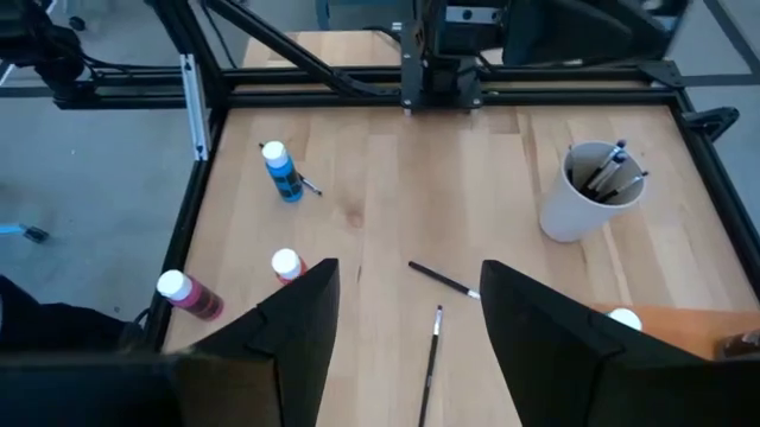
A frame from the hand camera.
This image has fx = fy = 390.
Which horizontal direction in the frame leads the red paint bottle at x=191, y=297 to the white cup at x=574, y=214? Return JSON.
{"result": "right"}
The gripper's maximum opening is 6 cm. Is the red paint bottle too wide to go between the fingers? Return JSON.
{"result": false}
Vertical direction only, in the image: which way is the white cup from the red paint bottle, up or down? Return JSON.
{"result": "up"}
